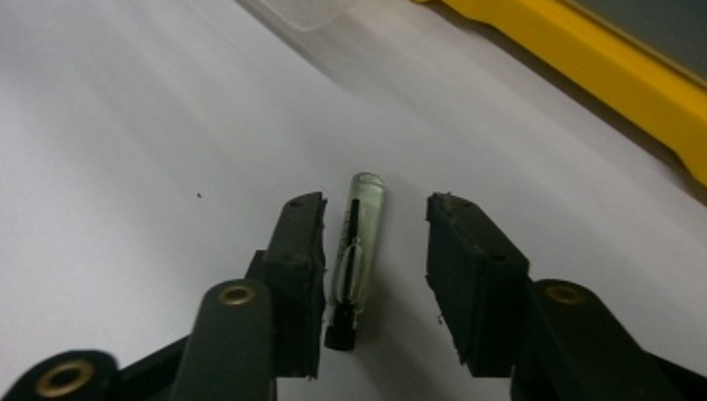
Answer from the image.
**Question:** distance from camera to point x=613, y=72? I need it in millimeters. Answer in a sentence.
**Answer:** The camera sees point x=613, y=72 at a depth of 135 mm.

**Question:** what is distance of point x=105, y=312 to the camera
I need it in millimeters. Answer in a sentence.
**Answer:** The camera is separated from point x=105, y=312 by 115 mm.

**Question:** What distance is point x=124, y=196 from the camera at? I need it in millimeters. Answer in a sentence.
**Answer:** The range from the camera to point x=124, y=196 is 131 mm.

